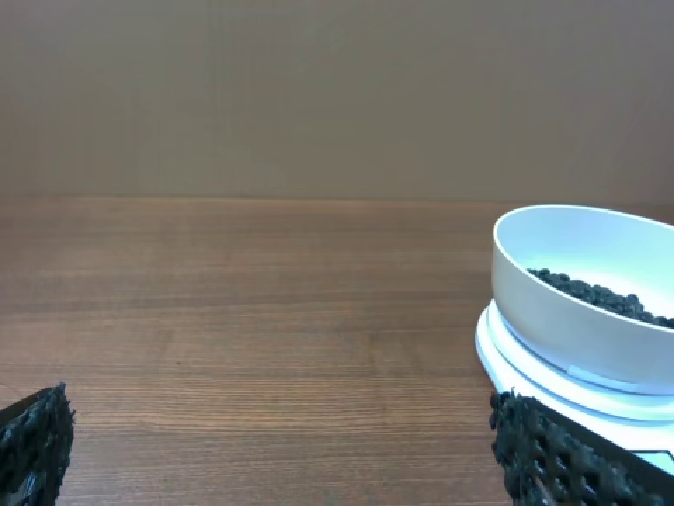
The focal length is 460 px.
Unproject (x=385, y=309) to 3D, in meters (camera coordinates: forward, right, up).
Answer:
(0.415, 0.042, -0.051)

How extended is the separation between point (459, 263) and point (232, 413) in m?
0.30

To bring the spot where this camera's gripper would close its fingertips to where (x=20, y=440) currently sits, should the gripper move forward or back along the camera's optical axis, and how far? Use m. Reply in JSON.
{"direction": "back", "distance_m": 0.022}

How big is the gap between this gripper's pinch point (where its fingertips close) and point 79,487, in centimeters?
22.2

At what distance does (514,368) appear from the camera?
32.7 centimetres

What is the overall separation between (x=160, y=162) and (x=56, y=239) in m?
0.17

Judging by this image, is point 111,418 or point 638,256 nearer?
point 111,418

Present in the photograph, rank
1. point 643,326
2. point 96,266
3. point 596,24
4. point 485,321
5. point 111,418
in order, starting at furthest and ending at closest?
point 596,24 > point 96,266 > point 485,321 > point 111,418 > point 643,326

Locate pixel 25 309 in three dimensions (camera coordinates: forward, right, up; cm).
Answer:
(36.7, -26.8, -4.9)

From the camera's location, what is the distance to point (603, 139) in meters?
0.64

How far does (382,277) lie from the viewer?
0.46m

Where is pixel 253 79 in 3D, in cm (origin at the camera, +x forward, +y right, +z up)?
(54.3, -10.2, 20.9)

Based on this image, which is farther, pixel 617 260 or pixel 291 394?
pixel 617 260

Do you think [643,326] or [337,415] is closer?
[643,326]

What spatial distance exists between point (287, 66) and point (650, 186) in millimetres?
536

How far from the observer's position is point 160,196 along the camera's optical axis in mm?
593

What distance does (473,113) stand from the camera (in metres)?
0.60

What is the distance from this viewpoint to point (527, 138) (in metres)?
0.62

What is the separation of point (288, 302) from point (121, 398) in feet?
0.53

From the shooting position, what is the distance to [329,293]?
432 millimetres

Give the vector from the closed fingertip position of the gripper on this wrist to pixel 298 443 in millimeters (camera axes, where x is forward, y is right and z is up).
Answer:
(189, -15, -85)

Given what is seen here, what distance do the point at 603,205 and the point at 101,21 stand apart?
27.46 inches

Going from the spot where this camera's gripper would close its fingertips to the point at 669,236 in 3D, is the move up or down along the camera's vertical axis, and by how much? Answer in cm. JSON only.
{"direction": "up", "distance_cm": 4.6}

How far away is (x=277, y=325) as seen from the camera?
383 mm

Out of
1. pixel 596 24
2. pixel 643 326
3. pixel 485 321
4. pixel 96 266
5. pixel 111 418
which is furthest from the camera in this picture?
pixel 596 24

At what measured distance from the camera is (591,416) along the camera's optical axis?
0.30 metres

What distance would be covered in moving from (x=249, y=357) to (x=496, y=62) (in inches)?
18.21
